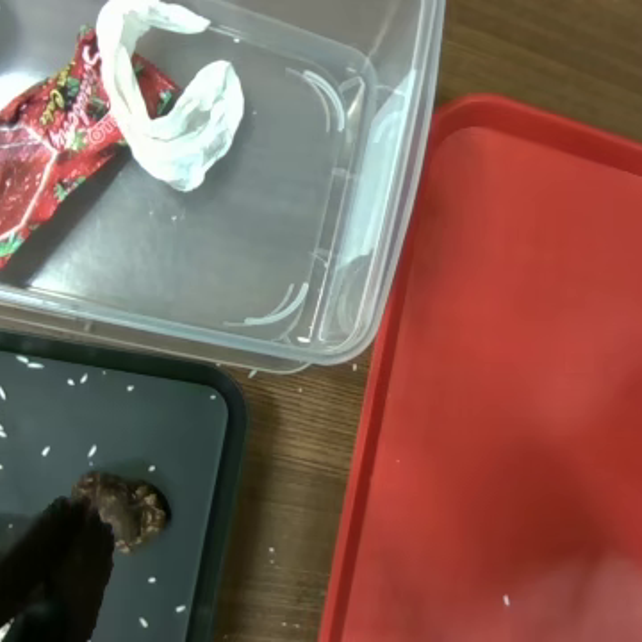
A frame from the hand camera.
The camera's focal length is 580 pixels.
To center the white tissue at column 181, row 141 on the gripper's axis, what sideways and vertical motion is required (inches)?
I'd say 3.9 in left and 1.1 in up.
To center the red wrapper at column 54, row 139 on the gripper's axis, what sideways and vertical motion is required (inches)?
I'd say 6.2 in left and 1.2 in up.
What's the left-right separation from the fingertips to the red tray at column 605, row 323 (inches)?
Looks like 5.3 in right.
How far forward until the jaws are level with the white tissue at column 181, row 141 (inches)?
8.6 in more.
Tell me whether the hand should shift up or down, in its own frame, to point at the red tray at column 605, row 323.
Shift down.
